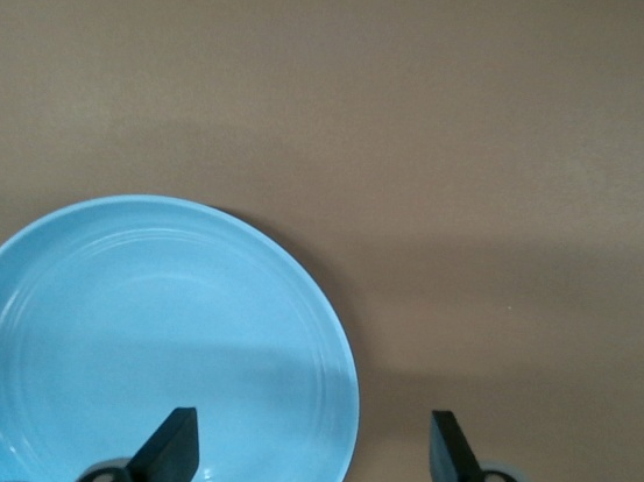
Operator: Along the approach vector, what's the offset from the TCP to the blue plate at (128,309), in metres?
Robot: 0.069
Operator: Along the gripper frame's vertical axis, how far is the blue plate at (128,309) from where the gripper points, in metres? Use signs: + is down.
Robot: -0.028
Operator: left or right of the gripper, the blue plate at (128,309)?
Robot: left
